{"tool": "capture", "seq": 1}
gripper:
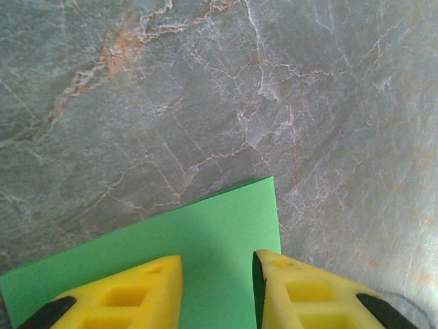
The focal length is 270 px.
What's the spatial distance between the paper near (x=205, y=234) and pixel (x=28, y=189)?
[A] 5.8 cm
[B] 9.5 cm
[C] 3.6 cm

A

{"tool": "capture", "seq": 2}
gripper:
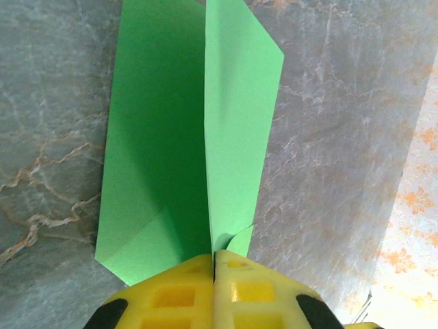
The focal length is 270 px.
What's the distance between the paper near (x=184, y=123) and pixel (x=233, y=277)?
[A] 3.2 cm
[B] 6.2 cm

B

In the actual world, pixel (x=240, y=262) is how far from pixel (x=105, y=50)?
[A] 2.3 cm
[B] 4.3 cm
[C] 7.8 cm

C

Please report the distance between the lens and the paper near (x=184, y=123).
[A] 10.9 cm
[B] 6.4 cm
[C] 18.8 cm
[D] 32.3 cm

A

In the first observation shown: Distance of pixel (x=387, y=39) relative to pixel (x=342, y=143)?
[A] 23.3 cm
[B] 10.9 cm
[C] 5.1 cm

B

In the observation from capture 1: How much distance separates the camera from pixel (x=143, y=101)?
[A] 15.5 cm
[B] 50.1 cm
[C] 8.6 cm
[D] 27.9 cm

C

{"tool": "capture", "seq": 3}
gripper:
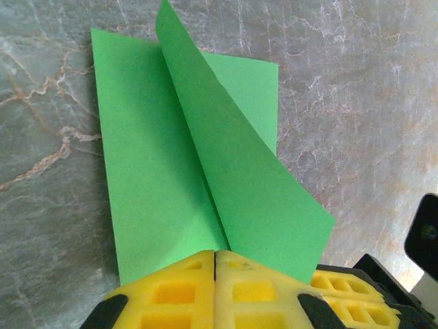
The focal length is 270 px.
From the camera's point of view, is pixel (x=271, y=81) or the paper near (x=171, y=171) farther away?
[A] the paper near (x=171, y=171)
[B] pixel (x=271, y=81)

B

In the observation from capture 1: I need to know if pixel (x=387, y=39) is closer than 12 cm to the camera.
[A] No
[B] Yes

A

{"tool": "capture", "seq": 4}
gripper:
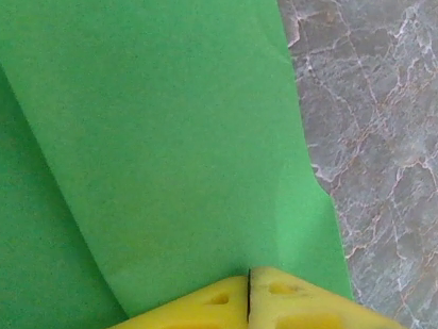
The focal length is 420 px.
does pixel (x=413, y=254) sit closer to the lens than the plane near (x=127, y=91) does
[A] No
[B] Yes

A

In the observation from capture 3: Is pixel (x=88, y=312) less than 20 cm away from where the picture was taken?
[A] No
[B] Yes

B

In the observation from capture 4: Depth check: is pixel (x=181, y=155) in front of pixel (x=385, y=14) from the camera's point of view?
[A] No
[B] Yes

B

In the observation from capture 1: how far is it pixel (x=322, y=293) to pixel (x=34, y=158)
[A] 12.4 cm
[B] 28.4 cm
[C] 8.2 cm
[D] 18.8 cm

C

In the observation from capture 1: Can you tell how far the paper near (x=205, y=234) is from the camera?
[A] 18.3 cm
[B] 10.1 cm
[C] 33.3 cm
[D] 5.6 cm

B

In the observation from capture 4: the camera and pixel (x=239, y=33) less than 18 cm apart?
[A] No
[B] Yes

B

